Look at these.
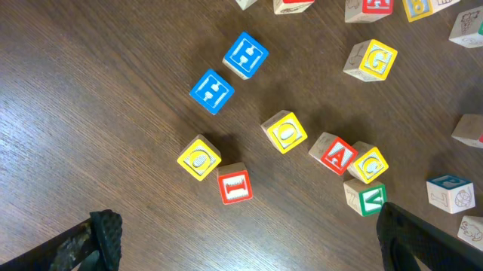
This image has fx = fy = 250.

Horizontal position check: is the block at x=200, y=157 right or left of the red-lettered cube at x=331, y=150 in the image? Left
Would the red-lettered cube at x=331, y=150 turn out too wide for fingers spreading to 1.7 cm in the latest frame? Yes
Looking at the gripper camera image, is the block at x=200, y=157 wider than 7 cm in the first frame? No
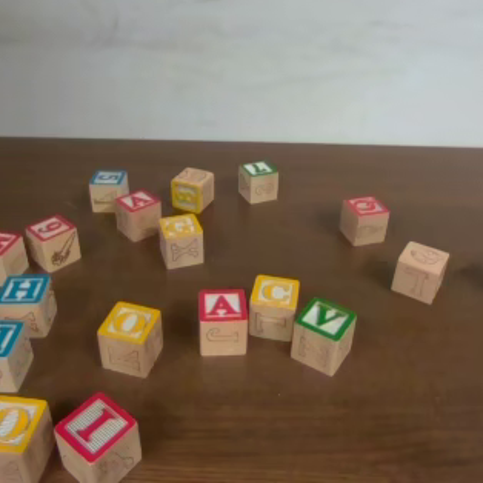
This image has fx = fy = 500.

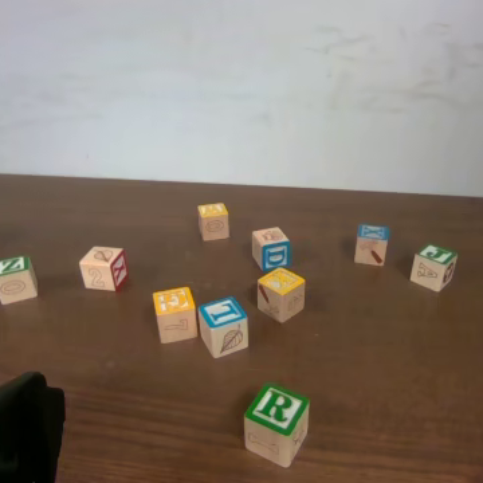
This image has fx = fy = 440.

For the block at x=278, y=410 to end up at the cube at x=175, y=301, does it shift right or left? Left
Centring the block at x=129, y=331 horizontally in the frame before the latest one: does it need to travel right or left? Right
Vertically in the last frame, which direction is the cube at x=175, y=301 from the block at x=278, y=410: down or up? Up
